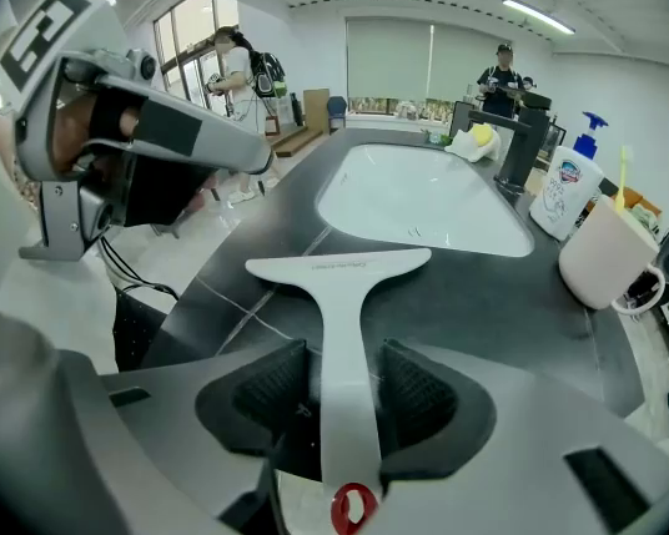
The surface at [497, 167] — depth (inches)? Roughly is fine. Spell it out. thirteen inches
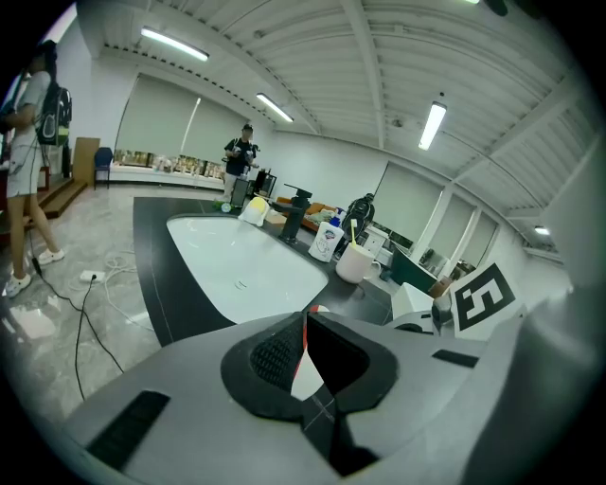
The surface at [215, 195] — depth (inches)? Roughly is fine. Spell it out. one hundred thirty-eight inches
